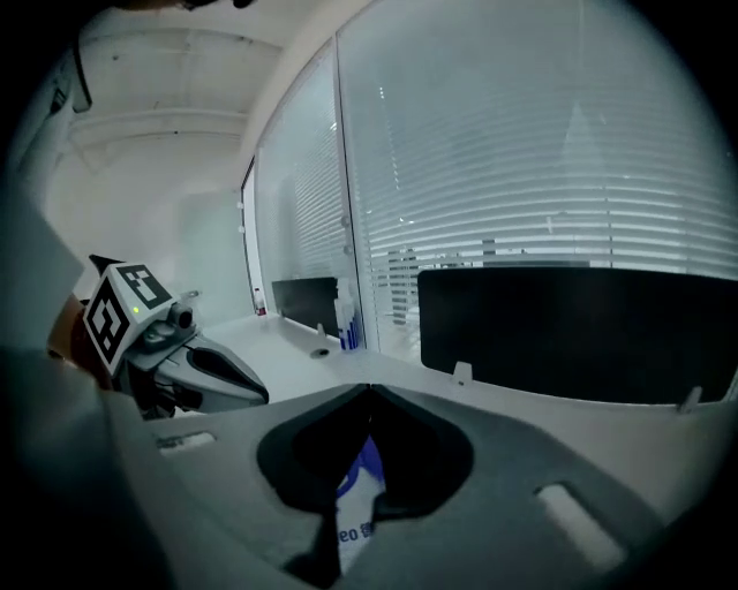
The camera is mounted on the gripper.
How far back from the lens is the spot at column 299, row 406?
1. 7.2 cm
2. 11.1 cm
1
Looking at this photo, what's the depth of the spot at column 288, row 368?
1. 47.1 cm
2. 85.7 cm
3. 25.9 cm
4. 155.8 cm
1
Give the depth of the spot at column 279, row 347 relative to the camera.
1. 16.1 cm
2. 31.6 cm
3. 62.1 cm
3
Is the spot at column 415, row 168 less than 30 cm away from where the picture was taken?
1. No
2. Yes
1
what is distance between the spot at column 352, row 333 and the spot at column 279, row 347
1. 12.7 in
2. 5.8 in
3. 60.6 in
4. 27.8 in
1
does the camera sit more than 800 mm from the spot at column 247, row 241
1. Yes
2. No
1
